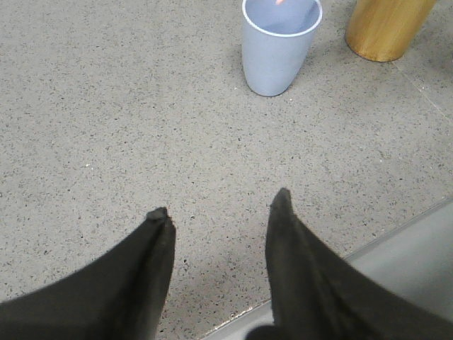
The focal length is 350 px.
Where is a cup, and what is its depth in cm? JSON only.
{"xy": [266, 57], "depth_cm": 34.9}
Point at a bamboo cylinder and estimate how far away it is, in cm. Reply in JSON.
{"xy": [383, 27], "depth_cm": 41.1}
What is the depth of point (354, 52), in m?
0.456
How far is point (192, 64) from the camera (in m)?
0.442
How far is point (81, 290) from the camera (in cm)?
7.0
